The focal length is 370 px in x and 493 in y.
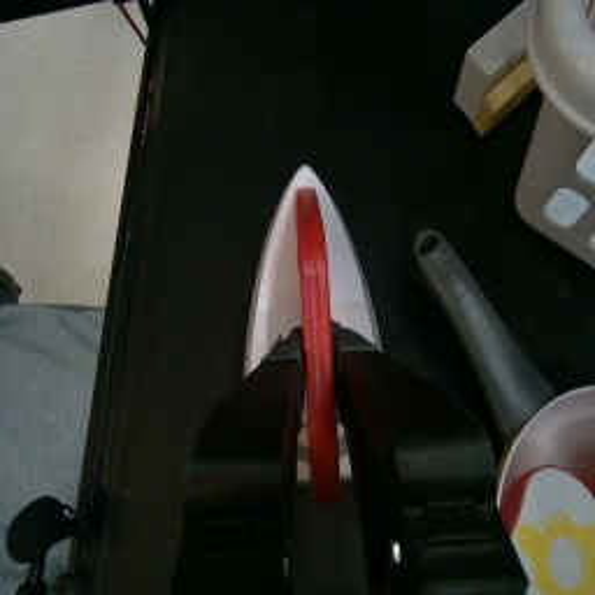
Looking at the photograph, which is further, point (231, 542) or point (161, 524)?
point (161, 524)

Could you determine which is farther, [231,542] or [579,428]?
[579,428]

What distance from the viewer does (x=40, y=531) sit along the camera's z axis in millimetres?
209

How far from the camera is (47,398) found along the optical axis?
39.6 cm

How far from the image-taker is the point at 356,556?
19.9 centimetres

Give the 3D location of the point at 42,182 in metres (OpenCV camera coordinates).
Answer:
(-0.900, -0.298, 1.268)

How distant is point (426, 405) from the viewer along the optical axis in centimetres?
8.2

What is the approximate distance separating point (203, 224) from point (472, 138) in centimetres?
20.4

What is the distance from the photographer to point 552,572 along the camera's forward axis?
0.16 m

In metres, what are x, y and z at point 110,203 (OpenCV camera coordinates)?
(-0.624, -0.229, 1.198)

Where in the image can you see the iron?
(275,291)

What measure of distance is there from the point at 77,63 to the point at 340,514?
1.71 metres

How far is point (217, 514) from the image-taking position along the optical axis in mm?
70

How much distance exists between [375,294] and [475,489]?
0.17 meters

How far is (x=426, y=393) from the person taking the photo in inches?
3.41

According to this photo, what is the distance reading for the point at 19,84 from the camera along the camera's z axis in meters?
1.45

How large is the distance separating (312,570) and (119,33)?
5.610 feet
